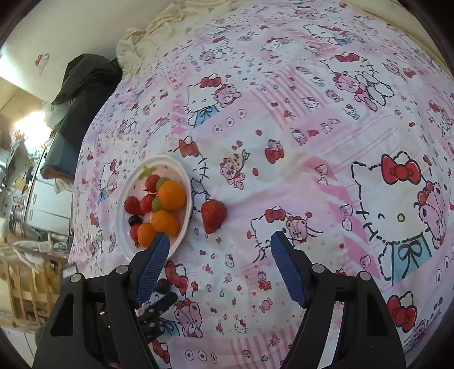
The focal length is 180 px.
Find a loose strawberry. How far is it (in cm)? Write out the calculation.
Location: (213, 215)
Endpoints: (211, 199), (217, 229)
Apparent span = sqrt((217 - 211)^2 + (229 - 199)^2) = 31 px
Physical span: about 3.7 cm
Distance from the camera = focal length * physical span / apparent span = 180 * 3.7 / 31 = 21.5 cm
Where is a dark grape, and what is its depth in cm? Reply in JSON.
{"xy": [162, 285], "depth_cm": 22.3}
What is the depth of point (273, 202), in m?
0.190
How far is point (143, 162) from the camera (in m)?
0.318
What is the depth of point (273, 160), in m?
0.204
